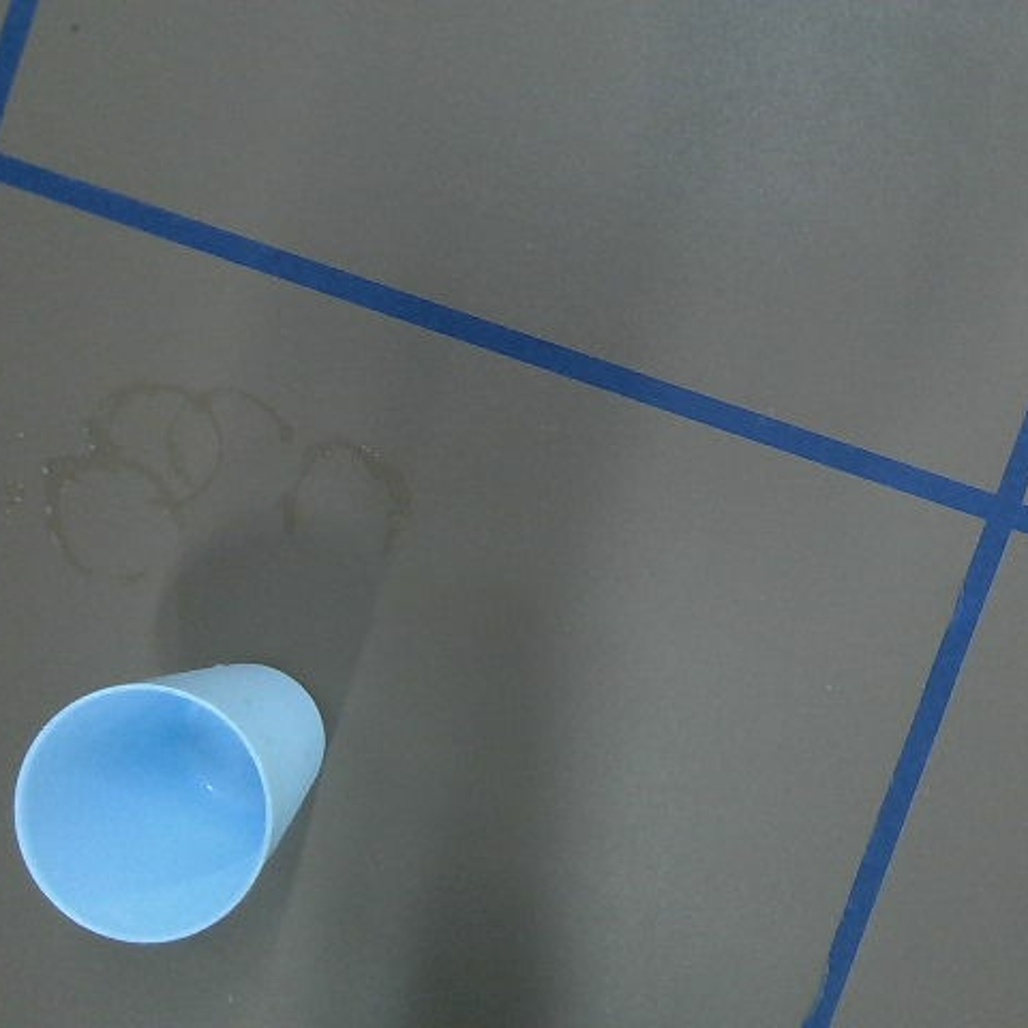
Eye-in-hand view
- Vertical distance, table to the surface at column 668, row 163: 0.0 cm
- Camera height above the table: 36.6 cm
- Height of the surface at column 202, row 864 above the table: 4.0 cm
